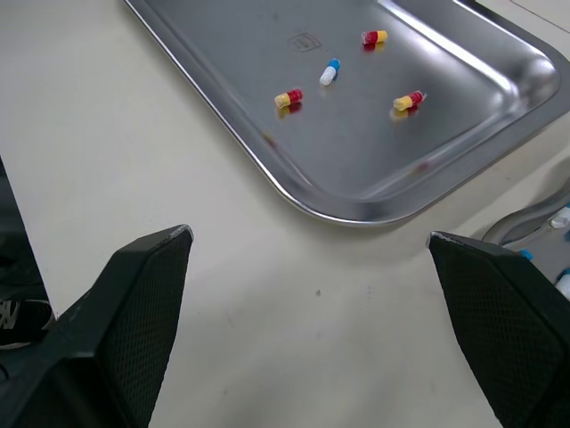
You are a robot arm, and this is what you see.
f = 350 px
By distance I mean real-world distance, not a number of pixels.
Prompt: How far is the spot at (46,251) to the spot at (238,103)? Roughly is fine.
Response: 13 centimetres

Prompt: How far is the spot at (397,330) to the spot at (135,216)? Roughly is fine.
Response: 14 centimetres

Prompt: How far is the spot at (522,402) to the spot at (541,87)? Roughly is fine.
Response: 22 centimetres

